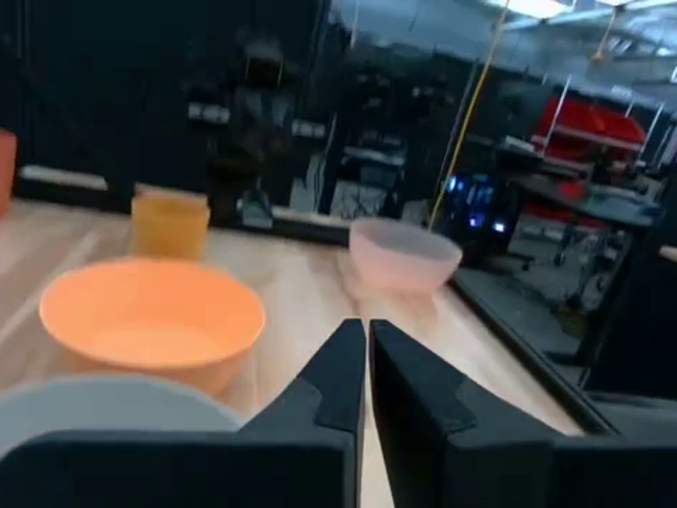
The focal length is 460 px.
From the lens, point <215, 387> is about 0.307 meters away.
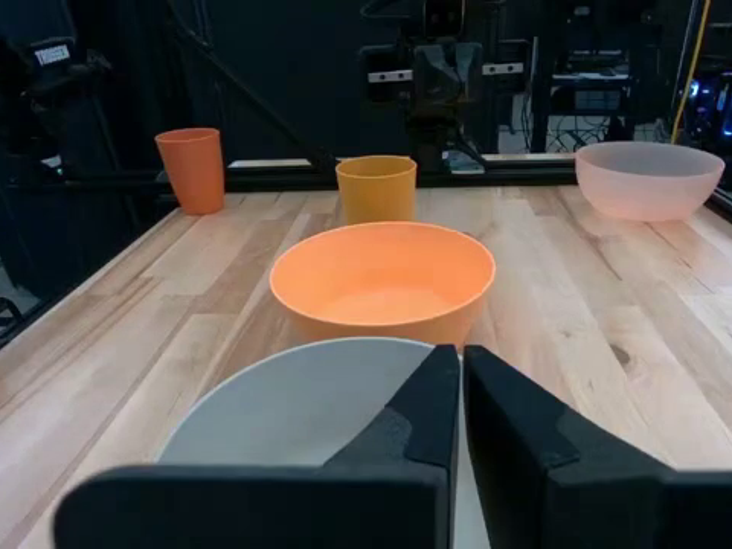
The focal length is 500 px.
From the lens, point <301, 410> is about 0.279 meters away.
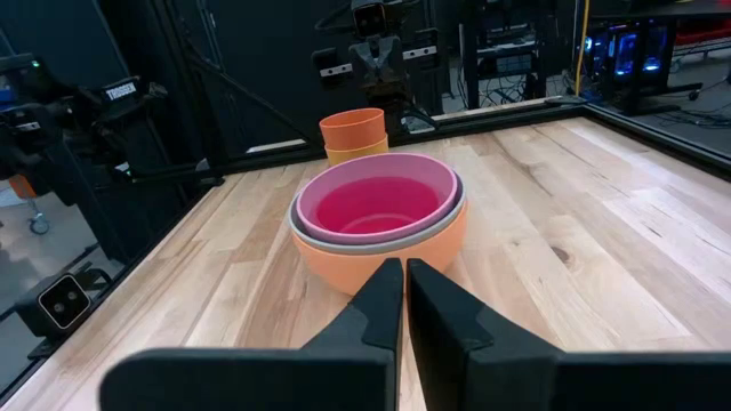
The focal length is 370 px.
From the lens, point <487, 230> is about 0.417 meters away.
